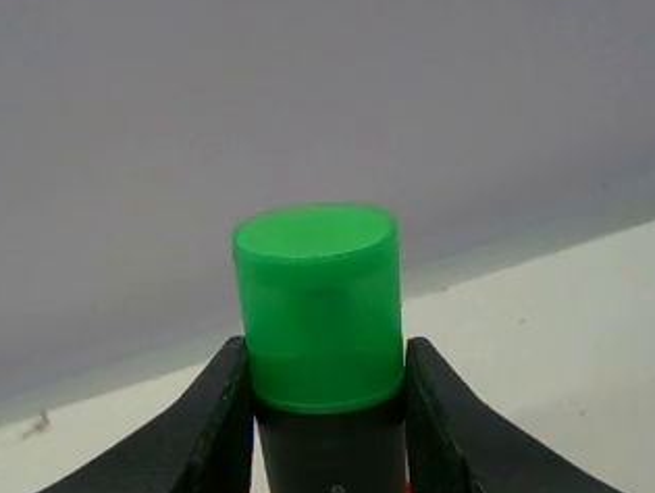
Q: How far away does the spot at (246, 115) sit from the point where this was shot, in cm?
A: Approximately 38.1 centimeters.
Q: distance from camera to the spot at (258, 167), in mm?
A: Estimated at 404 millimeters.
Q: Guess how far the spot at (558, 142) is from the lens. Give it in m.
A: It's 0.438 meters away.
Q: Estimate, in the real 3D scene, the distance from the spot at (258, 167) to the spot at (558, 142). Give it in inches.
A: roughly 6.4 inches
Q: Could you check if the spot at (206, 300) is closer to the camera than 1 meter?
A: yes
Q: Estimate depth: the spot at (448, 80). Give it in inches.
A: Around 15.4 inches.
